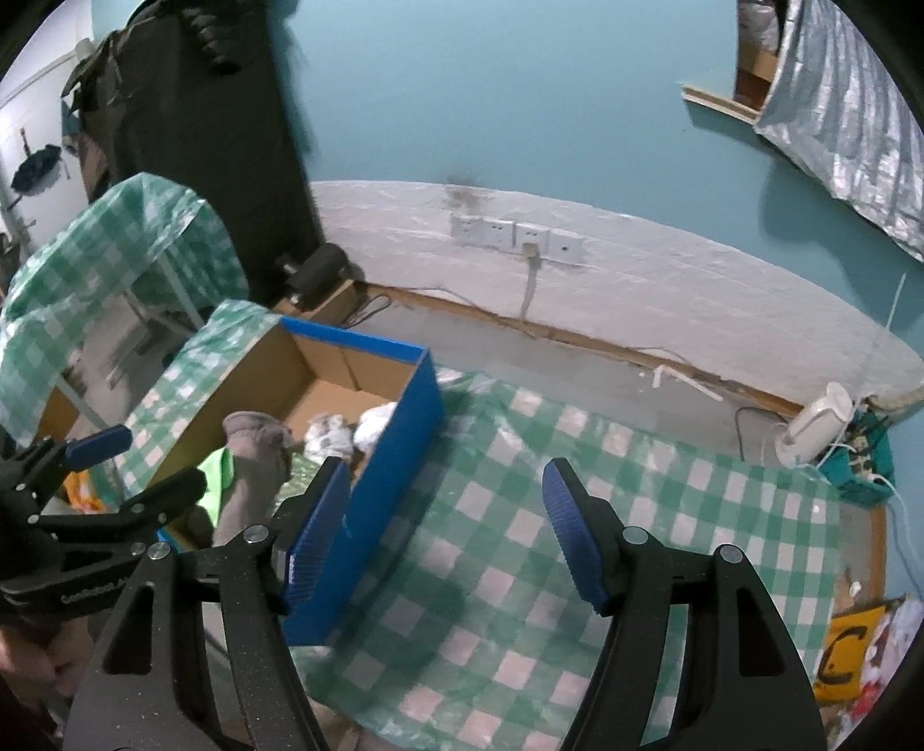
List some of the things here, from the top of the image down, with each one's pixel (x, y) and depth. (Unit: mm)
- white wall socket: [488, 232], 847 mm
- white wall socket: [525, 233], 802 mm
- white wall socket: [565, 246], 779 mm
- black cylindrical object: [318, 276], 998 mm
- green checkered tablecloth: [234, 327], 573 mm
- blue cardboard box: [299, 371], 479 mm
- white cloth: [372, 424], 379 mm
- white cloth: [327, 435], 375 mm
- gray cloth: [260, 446], 343 mm
- green checkered tablecloth: [467, 626], 271 mm

